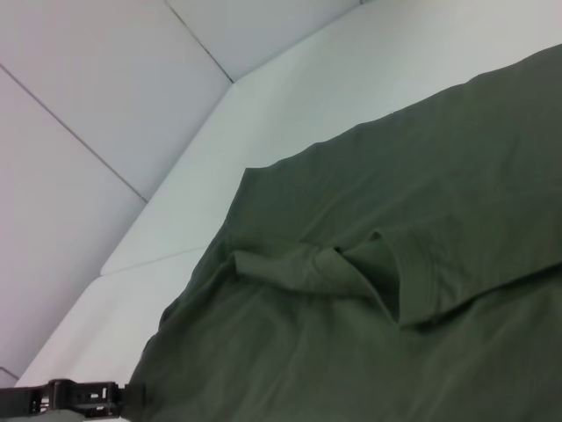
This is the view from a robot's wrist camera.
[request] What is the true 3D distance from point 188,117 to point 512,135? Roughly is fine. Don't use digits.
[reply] Eighty-nine centimetres
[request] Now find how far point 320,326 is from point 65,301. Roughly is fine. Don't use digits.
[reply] Seventy-two centimetres
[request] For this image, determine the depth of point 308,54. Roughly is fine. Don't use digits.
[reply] One hundred six centimetres
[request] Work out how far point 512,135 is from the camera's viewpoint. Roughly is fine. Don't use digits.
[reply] Forty-six centimetres
